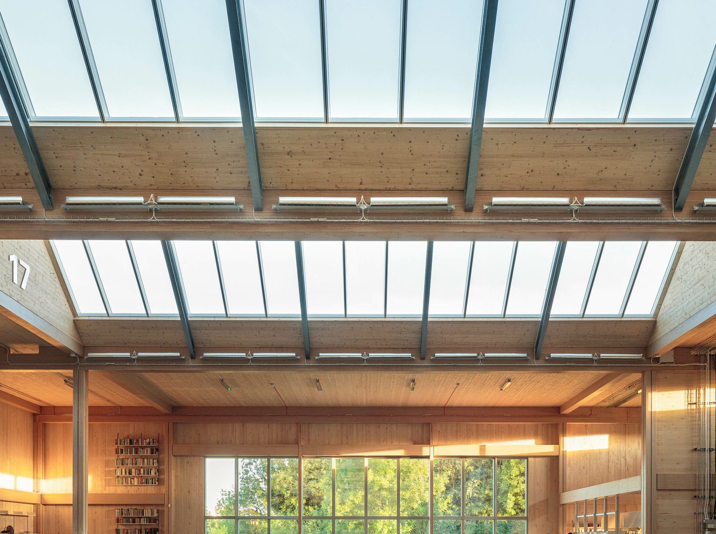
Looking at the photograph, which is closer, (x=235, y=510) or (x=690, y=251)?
(x=690, y=251)

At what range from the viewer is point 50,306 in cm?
1726

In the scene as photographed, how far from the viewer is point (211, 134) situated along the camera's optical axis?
12.1m

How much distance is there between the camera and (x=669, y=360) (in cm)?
1875

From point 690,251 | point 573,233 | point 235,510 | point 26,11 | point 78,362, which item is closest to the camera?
point 26,11

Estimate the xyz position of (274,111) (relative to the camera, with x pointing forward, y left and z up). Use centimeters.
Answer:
(1202, 119, 223)

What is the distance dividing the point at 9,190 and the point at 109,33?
294 centimetres

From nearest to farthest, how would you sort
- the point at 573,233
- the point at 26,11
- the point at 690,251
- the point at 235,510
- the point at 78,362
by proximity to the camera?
1. the point at 26,11
2. the point at 573,233
3. the point at 690,251
4. the point at 78,362
5. the point at 235,510

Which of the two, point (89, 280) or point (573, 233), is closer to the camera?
point (573, 233)

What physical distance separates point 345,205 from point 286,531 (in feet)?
55.0

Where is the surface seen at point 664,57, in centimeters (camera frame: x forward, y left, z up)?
(1131, -413, 282)

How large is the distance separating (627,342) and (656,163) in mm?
7639

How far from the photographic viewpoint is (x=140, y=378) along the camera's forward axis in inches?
865

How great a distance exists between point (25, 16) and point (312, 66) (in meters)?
3.80

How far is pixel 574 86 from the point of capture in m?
11.7

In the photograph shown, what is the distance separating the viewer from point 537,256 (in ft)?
54.6

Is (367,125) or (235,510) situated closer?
(367,125)

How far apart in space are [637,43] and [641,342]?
30.6 ft

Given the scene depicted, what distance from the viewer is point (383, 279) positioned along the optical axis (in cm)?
1745

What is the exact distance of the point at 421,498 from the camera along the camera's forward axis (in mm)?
26446

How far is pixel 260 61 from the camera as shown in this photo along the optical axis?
1152 cm

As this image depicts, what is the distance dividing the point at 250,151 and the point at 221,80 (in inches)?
41.3

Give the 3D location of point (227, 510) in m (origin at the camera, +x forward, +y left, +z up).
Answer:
(26.54, 4.16, -7.73)
